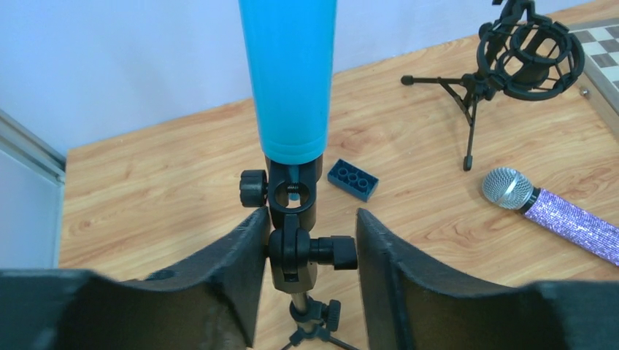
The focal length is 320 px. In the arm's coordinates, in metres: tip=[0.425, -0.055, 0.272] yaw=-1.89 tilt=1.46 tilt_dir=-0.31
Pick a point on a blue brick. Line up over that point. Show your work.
Blue brick: pixel (347, 176)
Going straight down, the gripper lands at: (312, 214)
Gap right in the image ~ 0.027 m
Gap up in the image ~ 0.173 m
Image right, in the arm's axes = (cos(yaw), sin(yaw)) = (cos(-1.89), sin(-1.89)) = (-0.314, -0.949)
Image up, in the arm's axes = (-sin(yaw), cos(yaw)) = (0.949, -0.314)
Move = gap right * image right + gap up * image up = 0.027 * (-0.314, -0.949) + 0.173 * (0.949, -0.314) = (0.156, -0.080) m
Goal = tip + move = (0.425, -0.055) + (0.156, -0.080) = (0.581, -0.135) m
Distance to move = sqrt(0.156**2 + (-0.080)**2) = 0.175 m
Lined up before moving (within 0.02 m)? 0.175 >= 0.02, so no
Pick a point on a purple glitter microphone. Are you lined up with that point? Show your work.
Purple glitter microphone: pixel (510, 191)
Going straight down, the gripper lands at: (312, 214)
Gap right in the image ~ 0.224 m
Gap up in the image ~ 0.128 m
Image right, in the arm's axes = (cos(yaw), sin(yaw)) = (cos(-1.89), sin(-1.89)) = (-0.314, -0.949)
Image up, in the arm's axes = (-sin(yaw), cos(yaw)) = (0.949, -0.314)
Move = gap right * image right + gap up * image up = 0.224 * (-0.314, -0.949) + 0.128 * (0.949, -0.314) = (0.051, -0.253) m
Goal = tip + move = (0.425, -0.055) + (0.051, -0.253) = (0.476, -0.308) m
Distance to move = sqrt(0.051**2 + (-0.253)**2) = 0.258 m
Lined up (within 0.02 m)? 0.258 >= 0.02, so no
